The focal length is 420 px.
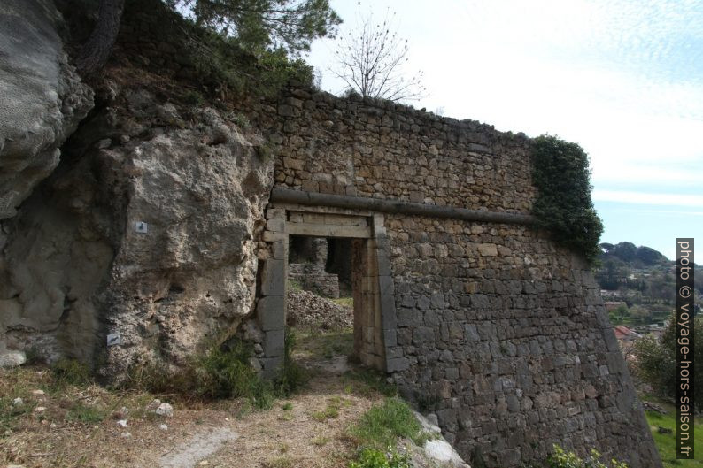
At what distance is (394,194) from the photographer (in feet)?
21.0

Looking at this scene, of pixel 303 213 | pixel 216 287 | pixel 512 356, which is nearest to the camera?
pixel 216 287

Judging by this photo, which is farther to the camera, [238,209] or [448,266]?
[448,266]

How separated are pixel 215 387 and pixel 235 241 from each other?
5.13ft

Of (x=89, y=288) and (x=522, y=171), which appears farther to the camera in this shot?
(x=522, y=171)

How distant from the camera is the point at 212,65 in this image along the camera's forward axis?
5141 mm

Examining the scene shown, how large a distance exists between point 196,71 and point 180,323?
3000 mm

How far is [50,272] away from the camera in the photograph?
4086mm

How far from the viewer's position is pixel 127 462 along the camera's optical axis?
2988 millimetres

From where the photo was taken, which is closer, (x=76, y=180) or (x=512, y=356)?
(x=76, y=180)

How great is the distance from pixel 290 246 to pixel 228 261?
11234 mm

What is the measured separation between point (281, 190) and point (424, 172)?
249 cm

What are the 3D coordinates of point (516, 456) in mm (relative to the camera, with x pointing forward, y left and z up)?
(6273, -2457, -3320)

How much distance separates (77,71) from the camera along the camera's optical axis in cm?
400

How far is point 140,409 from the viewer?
3.71 metres

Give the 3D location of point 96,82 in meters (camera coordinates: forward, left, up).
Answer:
(4.21, 2.55, 1.51)

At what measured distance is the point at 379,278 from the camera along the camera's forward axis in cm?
596

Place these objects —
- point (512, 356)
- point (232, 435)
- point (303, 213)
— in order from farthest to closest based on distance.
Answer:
point (512, 356)
point (303, 213)
point (232, 435)

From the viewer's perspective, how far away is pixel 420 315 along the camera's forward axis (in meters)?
6.14

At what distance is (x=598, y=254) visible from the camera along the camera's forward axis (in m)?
8.23

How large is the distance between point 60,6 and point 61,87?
55.4 inches

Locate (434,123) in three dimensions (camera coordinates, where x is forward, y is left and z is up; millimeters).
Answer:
(6996, -1374, 1837)

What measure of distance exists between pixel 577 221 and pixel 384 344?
15.6 feet
